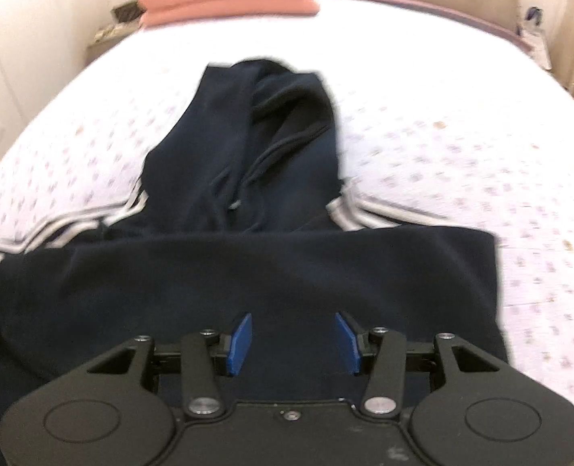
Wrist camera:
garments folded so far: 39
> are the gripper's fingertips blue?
Yes, both fingertips are blue.
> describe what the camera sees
A dark garment with white stripes on its sleeves is laid out on a bed, with a black gripper with blue fingertips in the foreground.
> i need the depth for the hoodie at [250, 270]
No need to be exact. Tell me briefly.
About 236 mm from the camera.
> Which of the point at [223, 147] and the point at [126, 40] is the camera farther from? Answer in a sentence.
The point at [126, 40] is the more distant one.
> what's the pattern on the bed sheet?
small floral print on white
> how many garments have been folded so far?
39 garments
